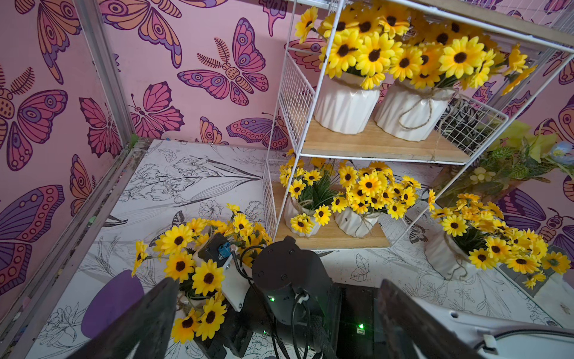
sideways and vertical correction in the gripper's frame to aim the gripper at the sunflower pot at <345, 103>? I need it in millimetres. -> right: 99, up: 44
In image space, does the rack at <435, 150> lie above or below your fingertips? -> Above.
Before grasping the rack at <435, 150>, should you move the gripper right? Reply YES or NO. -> YES.
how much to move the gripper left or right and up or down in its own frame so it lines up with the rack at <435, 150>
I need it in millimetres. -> right: 261, down: 26
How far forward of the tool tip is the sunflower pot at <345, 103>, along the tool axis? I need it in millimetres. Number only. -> 243
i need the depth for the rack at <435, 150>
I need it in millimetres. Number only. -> 331
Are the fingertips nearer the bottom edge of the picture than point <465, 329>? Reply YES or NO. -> NO.
